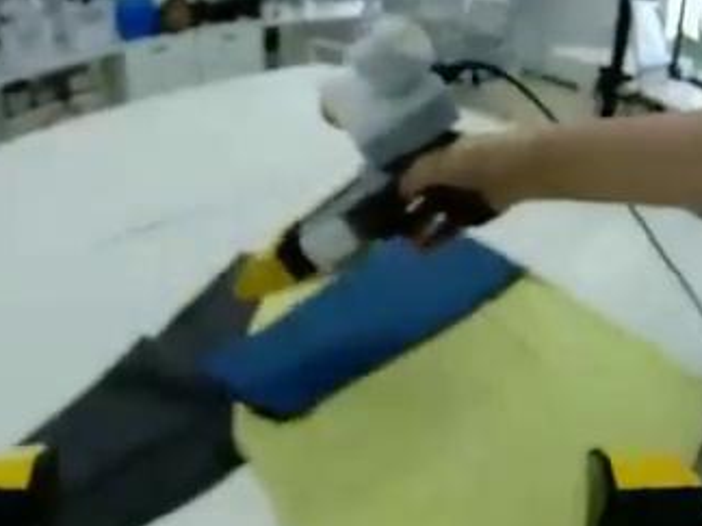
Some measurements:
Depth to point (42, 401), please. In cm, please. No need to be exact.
It's roughly 31 centimetres from the lens.
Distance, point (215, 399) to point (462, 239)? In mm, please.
315 millimetres
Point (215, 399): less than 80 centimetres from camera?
Yep.
